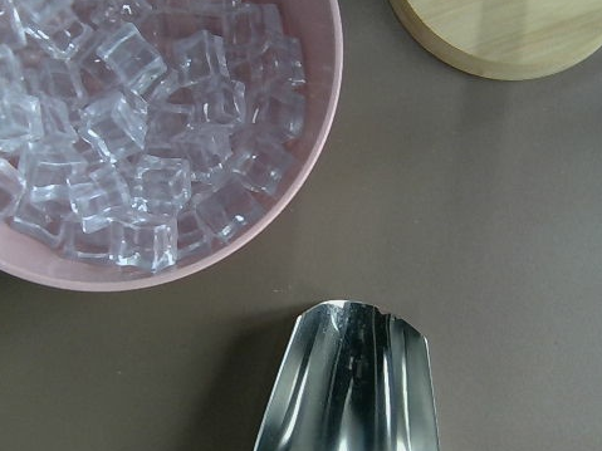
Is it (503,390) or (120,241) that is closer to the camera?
(120,241)

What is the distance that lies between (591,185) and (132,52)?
0.27 m

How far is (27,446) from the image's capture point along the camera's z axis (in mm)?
317

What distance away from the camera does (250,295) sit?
1.081ft

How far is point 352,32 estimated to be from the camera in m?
0.35

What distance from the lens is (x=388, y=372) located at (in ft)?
1.01

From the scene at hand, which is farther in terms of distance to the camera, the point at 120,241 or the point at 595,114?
the point at 595,114

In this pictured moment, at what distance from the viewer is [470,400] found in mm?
330

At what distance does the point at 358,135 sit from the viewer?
34.1 centimetres

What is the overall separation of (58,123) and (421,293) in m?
0.22

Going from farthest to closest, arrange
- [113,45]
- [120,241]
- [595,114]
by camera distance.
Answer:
[595,114]
[113,45]
[120,241]

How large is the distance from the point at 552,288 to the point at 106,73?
0.895 feet

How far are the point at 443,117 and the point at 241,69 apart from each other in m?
0.12

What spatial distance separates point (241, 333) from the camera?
32.7 centimetres

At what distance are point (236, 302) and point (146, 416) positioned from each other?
0.269 feet

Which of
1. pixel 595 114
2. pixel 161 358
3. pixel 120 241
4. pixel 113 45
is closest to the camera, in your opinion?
pixel 120 241

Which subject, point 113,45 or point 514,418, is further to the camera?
point 514,418

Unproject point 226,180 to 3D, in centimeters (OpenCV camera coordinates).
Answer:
(-3.7, -2.3, 29.0)

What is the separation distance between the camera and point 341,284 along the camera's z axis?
1.090 feet

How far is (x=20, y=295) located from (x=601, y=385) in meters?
0.34

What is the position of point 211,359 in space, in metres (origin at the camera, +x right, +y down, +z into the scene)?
(-0.051, 0.076, 0.325)

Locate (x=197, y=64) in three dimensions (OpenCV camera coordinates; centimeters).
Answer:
(-5.4, -8.4, 30.4)

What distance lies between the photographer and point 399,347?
0.31m
